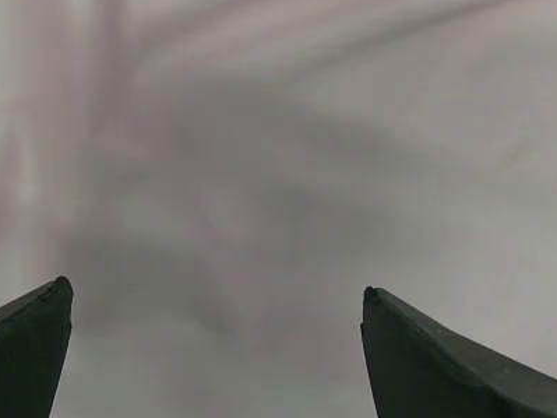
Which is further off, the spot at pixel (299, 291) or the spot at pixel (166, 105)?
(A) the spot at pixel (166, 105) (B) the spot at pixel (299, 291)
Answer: B
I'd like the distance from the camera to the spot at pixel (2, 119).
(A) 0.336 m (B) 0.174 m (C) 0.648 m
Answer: B
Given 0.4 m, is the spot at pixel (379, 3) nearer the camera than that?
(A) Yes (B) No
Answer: A
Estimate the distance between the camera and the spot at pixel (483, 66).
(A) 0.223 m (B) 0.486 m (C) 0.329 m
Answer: A
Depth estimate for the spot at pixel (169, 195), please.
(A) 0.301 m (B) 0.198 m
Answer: B
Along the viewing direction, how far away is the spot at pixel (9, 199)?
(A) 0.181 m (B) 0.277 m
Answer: A
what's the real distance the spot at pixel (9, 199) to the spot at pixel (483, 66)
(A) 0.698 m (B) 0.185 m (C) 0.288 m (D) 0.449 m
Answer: B
